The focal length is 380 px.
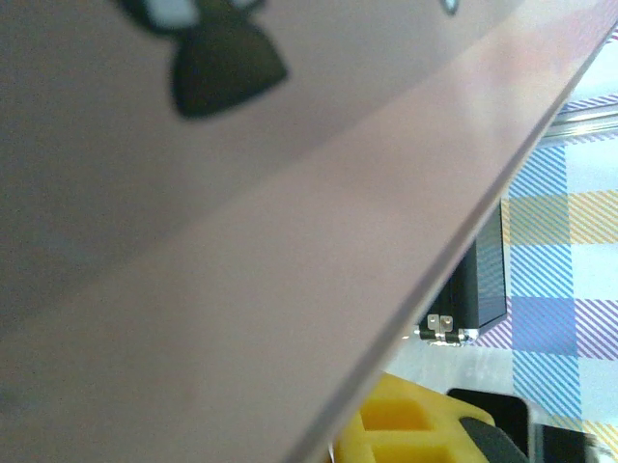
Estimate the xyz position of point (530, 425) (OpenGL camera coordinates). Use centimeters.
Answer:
(10.3, -8.8, -17.0)

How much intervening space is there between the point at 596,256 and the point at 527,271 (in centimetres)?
9.7

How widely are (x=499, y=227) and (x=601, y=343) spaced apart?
0.766 ft

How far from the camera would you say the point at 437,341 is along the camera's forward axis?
34.6 cm

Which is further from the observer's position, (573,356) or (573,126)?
(573,126)

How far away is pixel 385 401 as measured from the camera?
6.9 centimetres

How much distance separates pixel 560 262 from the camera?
608mm

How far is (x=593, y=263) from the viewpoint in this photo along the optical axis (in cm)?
58.5

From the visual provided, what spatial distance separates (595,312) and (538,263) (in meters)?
0.103

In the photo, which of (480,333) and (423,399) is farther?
(480,333)

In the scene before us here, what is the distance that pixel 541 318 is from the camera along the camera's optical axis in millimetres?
601

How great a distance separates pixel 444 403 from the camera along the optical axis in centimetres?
6.6

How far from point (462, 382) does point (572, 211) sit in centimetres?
33.6

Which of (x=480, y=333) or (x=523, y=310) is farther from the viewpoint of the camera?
(x=523, y=310)

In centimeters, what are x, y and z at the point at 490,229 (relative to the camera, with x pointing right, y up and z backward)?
(22.2, 0.4, -45.0)

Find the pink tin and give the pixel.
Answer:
[241, 241]

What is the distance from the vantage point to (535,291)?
0.615m

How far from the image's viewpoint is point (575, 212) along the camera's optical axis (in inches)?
24.23
